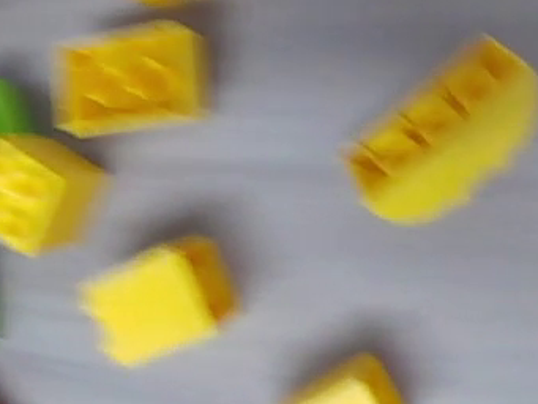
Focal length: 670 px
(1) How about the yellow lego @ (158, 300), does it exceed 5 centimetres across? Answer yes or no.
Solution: No.
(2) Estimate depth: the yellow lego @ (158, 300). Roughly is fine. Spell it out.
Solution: Twenty-two centimetres.
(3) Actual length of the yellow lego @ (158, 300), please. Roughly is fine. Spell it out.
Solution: Five centimetres.
